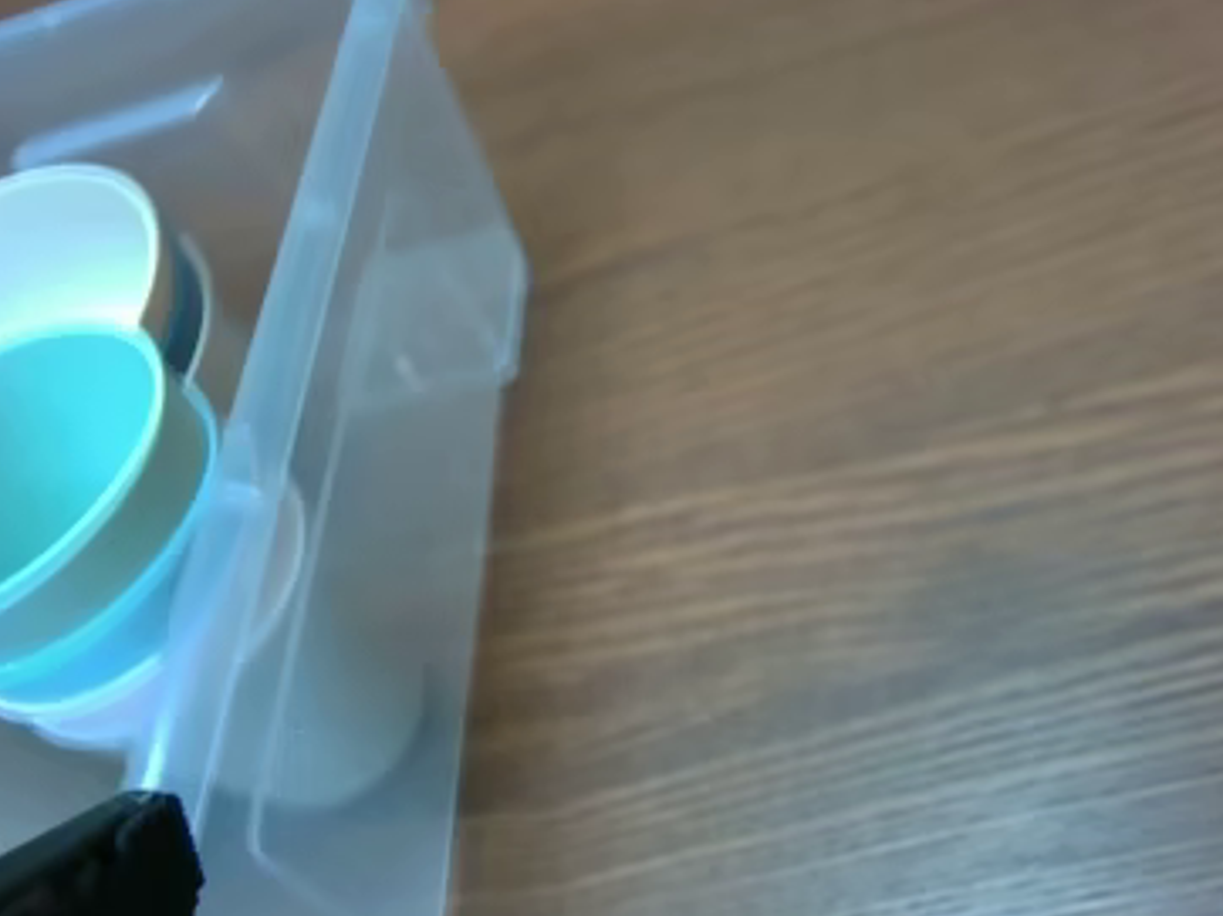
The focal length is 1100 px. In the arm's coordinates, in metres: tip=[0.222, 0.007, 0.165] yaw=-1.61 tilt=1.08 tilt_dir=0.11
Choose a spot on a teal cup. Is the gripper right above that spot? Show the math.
Teal cup: pixel (15, 491)
Where the gripper would land: below the picture
Gap right in the picture ≈ -0.176 m
Gap up in the picture ≈ 0.107 m
Picture right, in the arm's axes = (cos(yaw), sin(yaw)) = (cos(-1.61), sin(-1.61)) = (-0.039, -0.999)
Picture up, in the arm's axes = (-sin(yaw), cos(yaw)) = (0.999, -0.039)
Move = gap right × picture right + gap up × picture up = -0.176 × (-0.039, -0.999) + 0.107 × (0.999, -0.039) = (0.114, 0.172) m
New position = tip + move = (0.222, 0.007) + (0.114, 0.172) = (0.336, 0.179) m
Length of the move = √(0.114² + 0.172²) = 0.206 m
Lined up (within 0.02 m)? 0.206 ≥ 0.02, so no
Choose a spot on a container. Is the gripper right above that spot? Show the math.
Container: pixel (231, 76)
Where the gripper would land: below the picture
Gap right in the picture ≈ -0.198 m
Gap up in the picture ≈ 0.306 m
Picture right, in the arm's axes = (cos(yaw), sin(yaw)) = (cos(-1.61), sin(-1.61)) = (-0.039, -0.999)
Picture up, in the arm's axes = (-sin(yaw), cos(yaw)) = (0.999, -0.039)
Move = gap right × picture right + gap up × picture up = -0.198 × (-0.039, -0.999) + 0.306 × (0.999, -0.039) = (0.313, 0.186) m
New position = tip + move = (0.222, 0.007) + (0.313, 0.186) = (0.535, 0.193) m
Length of the move = √(0.313² + 0.186²) = 0.364 m
Lined up (within 0.02 m)? 0.364 ≥ 0.02, so no
